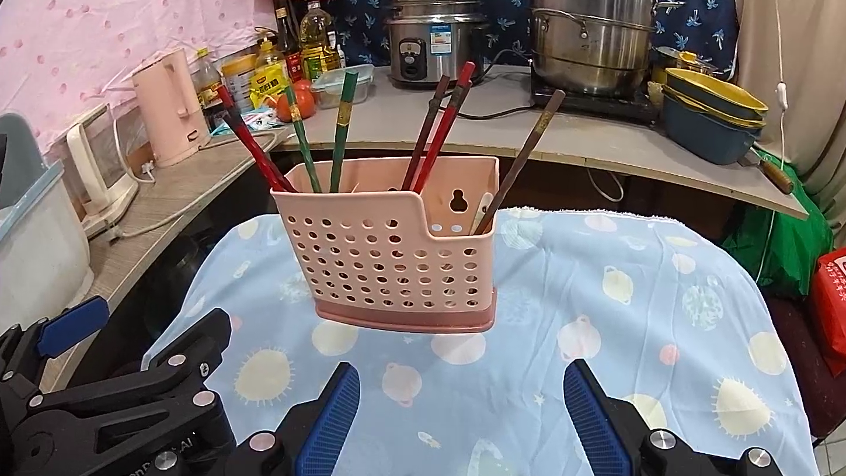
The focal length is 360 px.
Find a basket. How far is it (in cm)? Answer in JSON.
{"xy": [386, 257], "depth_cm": 28.4}
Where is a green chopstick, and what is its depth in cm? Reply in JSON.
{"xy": [350, 78], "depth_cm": 18.4}
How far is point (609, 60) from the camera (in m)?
0.581
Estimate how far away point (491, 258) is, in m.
0.288
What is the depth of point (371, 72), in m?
0.757
